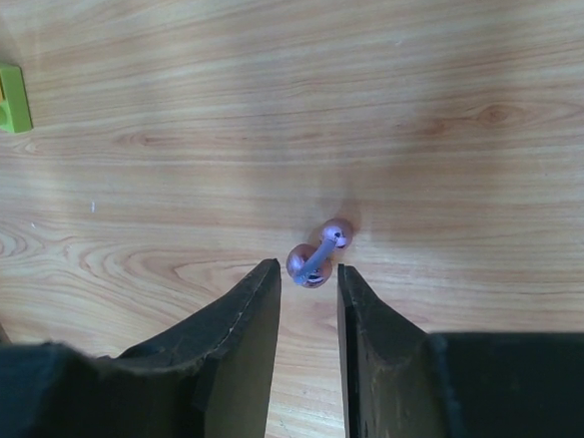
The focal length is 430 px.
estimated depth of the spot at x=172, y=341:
8.0 centimetres
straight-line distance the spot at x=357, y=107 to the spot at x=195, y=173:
8.1 centimetres
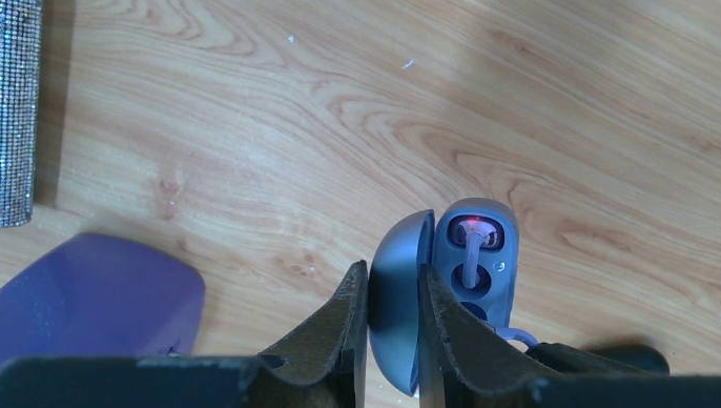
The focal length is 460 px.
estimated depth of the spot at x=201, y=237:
28.7 centimetres
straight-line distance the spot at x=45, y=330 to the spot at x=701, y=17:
36.8 centimetres
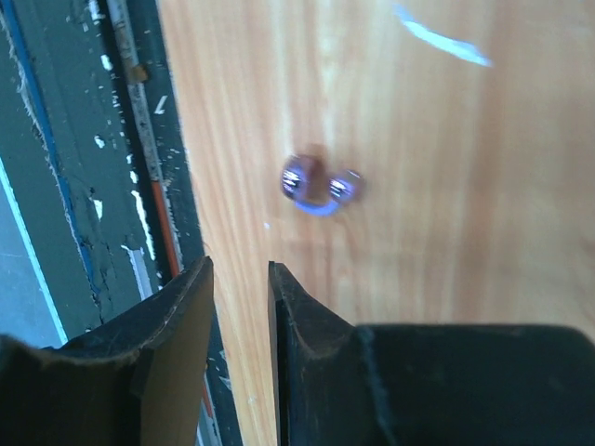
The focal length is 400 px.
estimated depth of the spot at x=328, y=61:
14.7 centimetres
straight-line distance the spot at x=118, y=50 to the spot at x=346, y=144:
12.4 centimetres
